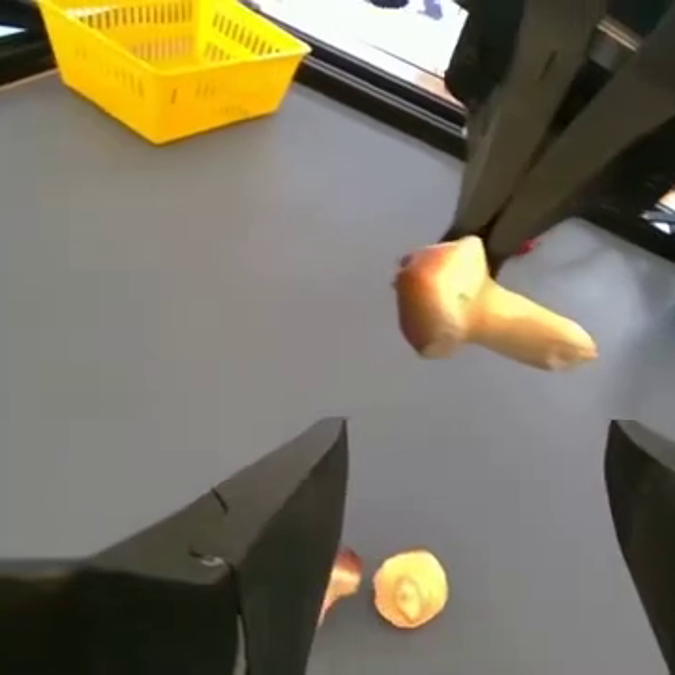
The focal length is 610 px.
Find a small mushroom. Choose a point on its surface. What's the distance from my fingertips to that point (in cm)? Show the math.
Where the fingertips would meet: pixel (461, 449), depth ≈ 11.0 cm
Small mushroom: pixel (409, 578), depth ≈ 22.7 cm
Forward = object depth − fingertip depth = 22.7 − 11.0 = 11.7 cm
Right of the fingertips ≈ -0.8 cm
Down from the fingertips ≈ 6.9 cm
Distance = √(forward² + right² + down²) = √(11.7² + (-0.8)² + 6.9²) = 13.6 cm
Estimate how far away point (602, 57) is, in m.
0.13
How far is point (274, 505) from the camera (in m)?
0.07
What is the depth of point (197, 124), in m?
0.41
